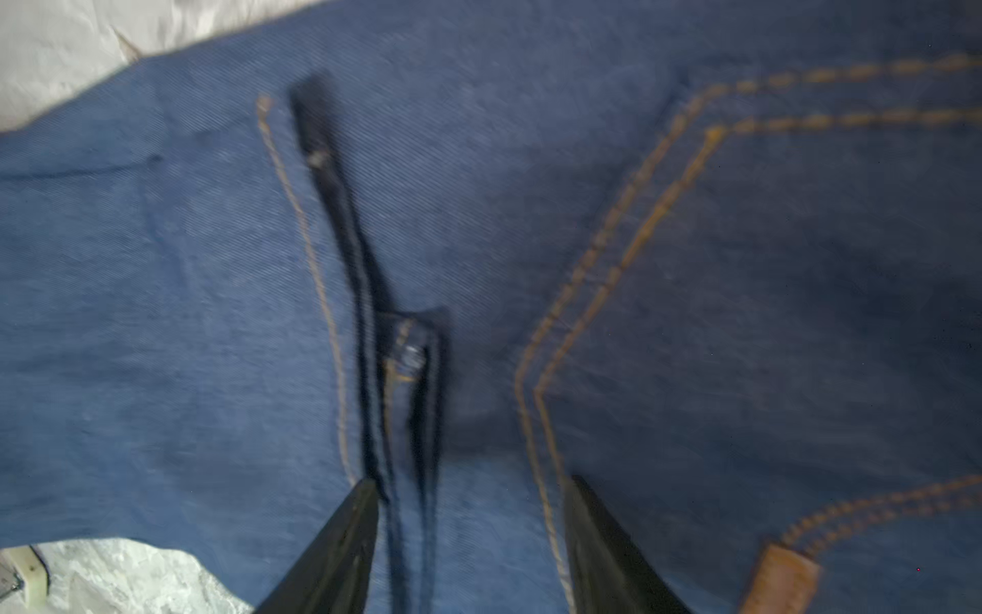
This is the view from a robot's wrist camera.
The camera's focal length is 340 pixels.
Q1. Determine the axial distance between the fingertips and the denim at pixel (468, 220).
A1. 1.2 inches

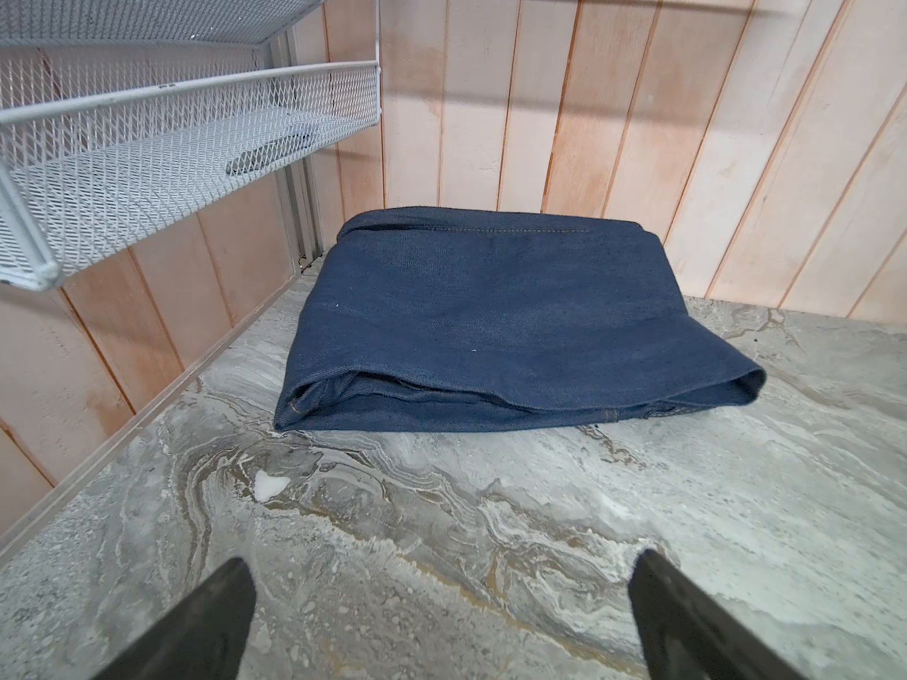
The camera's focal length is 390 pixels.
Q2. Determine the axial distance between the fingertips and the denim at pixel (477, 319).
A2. 8.8 inches

